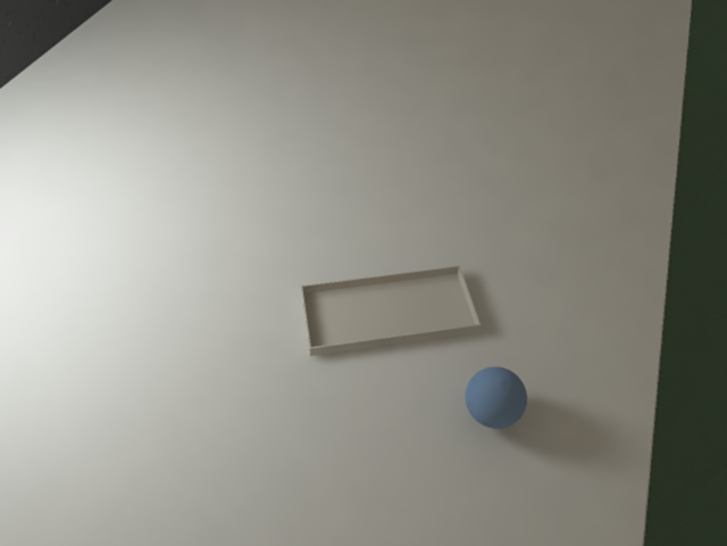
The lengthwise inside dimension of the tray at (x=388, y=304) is 0.200 m.
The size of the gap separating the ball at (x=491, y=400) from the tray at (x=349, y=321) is 0.073 m.
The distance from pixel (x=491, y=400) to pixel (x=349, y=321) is 0.208 m.
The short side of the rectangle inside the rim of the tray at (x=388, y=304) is 0.091 m.
